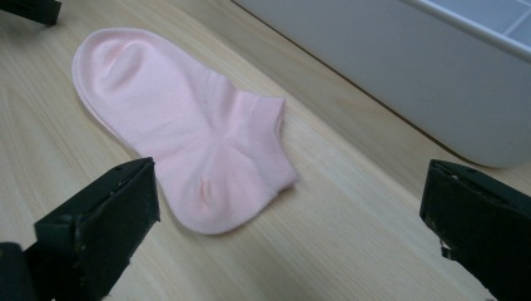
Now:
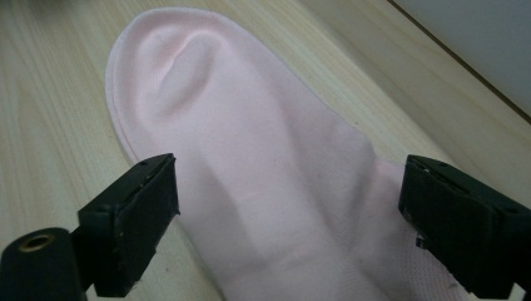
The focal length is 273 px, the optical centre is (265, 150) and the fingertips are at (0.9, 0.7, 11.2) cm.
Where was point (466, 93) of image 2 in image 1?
[297, 58]
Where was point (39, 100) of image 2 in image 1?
[23, 94]
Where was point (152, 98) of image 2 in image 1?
[104, 80]
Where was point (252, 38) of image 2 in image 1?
[166, 41]
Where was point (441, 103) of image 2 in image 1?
[282, 65]
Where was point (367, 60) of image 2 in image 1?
[240, 48]
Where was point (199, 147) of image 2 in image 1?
[137, 102]
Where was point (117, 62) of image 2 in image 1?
[78, 64]
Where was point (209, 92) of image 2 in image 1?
[141, 73]
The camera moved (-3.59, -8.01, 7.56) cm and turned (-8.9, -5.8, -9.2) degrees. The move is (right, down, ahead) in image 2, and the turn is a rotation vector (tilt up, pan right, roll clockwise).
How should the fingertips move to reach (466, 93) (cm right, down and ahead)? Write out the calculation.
Match in image 1: (297, 58)
Lens distortion: small
With the camera's turn undone = (297, 58) rotated by (8.9, 5.8, 9.2) degrees = (348, 15)
Parallax in x = 348 - 466 = -118 px
Pixels from centre = 348 - 265 = 83 px
Depth = (focal length * move right - pixels from centre * move ahead) / parallax = (273 * (-3.59) - 83 * 7.56) / (-118) = (-980.07 - 627.48) / (-118) = -1607.55 / (-118) = 13.6 cm
Right of the camera = (x - centre x) * depth / focal length = (466 - 265) * 13.6 / 273 = 10.0 cm
Down from the camera = (y - centre y) * depth / focal length = (93 - 150) * 13.6 / 273 = -2.8 cm
Offset = (right, down, depth) - fingertips = (10.0, -2.8, 13.6) - (0.9, 0.7, 11.2) = (9.1, -3.5, 2.4) cm
Would the fingertips close on that exact spot? no
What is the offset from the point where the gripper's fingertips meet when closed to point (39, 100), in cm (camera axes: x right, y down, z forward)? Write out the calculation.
Match in image 1: (23, 94)
Lens distortion: small
With the camera's turn undone = (23, 94) rotated by (8.9, 5.8, 9.2) degrees = (72, 19)
Parallax in y = 19 - 100 = -81 px
Pixels from centre = 19 - 150 = -131 px
Depth = (focal length * move down - pixels from centre * move ahead) / parallax = (273 * (-8.01) - (-131) * 7.56) / (-81) = (-2186.73 - (-990.36)) / (-81) = -1196.37 / (-81) = 14.8 cm
Right of the camera = (x - centre x) * depth / focal length = (39 - 265) * 14.8 / 273 = -12.3 cm
Down from the camera = (y - centre y) * depth / focal length = (100 - 150) * 14.8 / 273 = -2.7 cm
Offset = (right, down, depth) - fingertips = (-12.3, -2.7, 14.8) - (0.9, 0.7, 11.2) = (-13.2, -3.4, 3.6) cm
Would the fingertips close on that exact spot? no
